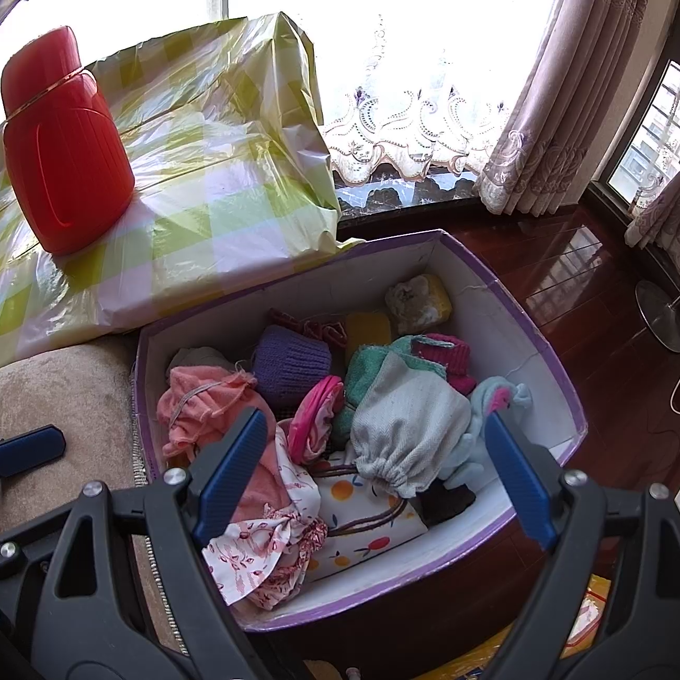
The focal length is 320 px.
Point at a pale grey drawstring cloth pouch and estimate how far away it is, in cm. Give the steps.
Position in the image: (411, 416)
Endpoints: (359, 404), (448, 455)
Span in the image = √((448 - 359)² + (455 - 404)²) = 103 px
True span ≈ 7.9 cm
Distance = focal length × true span / span in the image = 320 × 7.9 / 103 = 24.5 cm
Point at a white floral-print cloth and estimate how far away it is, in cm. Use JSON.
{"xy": [260, 561], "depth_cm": 16.0}
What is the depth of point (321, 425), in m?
0.21
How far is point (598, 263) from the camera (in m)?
1.27
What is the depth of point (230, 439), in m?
0.09
